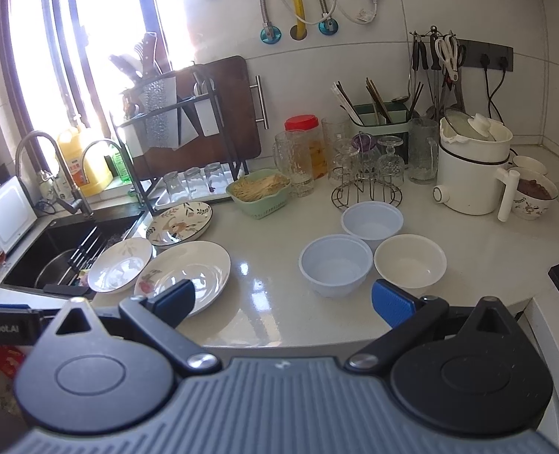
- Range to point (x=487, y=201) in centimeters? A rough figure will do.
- 46cm
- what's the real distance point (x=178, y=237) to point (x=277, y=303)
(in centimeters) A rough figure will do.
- 33cm
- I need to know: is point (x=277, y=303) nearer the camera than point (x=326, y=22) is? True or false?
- True
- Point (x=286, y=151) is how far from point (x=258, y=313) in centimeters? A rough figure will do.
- 40cm
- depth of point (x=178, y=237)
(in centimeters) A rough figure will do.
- 64cm
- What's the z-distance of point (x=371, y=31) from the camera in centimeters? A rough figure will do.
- 58cm
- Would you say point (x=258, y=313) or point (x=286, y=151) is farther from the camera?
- Point (x=286, y=151)
